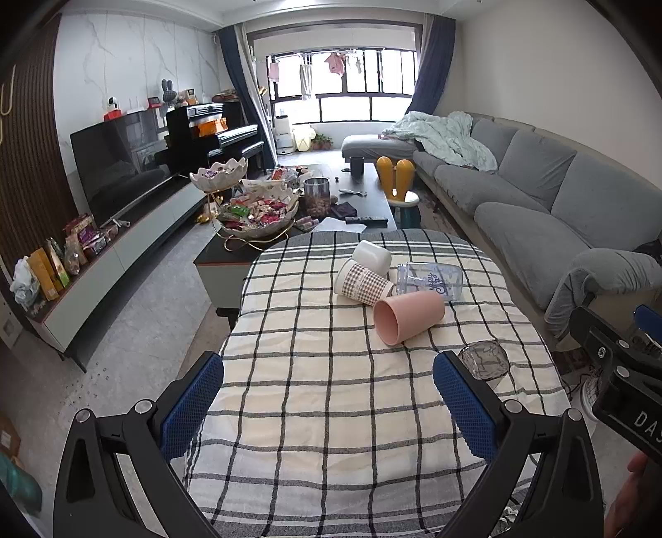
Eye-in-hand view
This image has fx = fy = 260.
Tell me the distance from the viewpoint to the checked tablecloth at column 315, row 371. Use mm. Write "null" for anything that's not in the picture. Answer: Somewhere near 357 millimetres.
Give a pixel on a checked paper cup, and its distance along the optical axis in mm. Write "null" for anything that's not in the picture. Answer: column 363, row 283, 427 millimetres
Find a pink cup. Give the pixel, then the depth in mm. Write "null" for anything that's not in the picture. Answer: column 408, row 316, 352 millimetres
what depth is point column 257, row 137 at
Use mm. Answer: Somewhere near 2847 millimetres.
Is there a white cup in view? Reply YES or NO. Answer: YES
